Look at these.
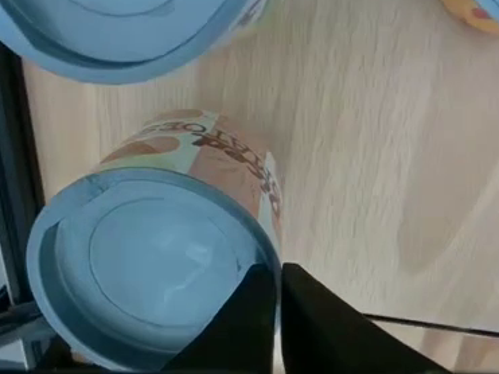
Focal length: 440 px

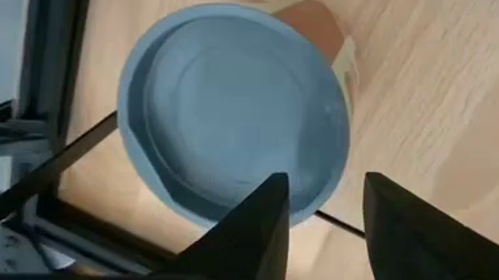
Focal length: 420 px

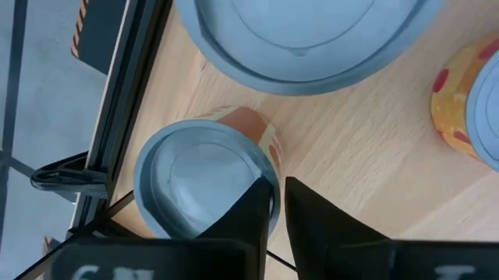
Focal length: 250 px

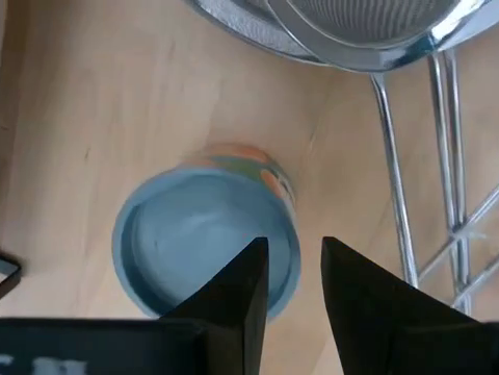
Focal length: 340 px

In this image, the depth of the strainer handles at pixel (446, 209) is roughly 6.3 inches.
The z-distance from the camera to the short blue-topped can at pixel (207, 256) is 4.7 inches.
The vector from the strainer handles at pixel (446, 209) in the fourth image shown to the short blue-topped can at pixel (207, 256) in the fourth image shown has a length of 4.7 inches.
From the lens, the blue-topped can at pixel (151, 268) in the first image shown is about 4.6 inches away.
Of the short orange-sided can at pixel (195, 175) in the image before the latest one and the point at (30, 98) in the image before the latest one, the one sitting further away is the point at (30, 98) in the image before the latest one.
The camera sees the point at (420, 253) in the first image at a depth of 6.9 inches.
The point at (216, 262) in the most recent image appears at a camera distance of 4.7 inches.
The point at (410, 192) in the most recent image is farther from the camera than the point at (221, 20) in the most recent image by 1.3 inches.
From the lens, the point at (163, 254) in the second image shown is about 10.2 inches away.
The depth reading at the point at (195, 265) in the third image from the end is 2.5 inches.
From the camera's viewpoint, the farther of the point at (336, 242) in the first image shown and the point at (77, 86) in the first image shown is the point at (77, 86) in the first image shown.
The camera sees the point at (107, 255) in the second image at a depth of 9.8 inches.
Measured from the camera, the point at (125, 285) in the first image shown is 4.7 inches away.
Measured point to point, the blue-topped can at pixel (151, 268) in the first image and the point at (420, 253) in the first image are 4.4 inches apart.
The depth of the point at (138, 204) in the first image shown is 4.3 inches.
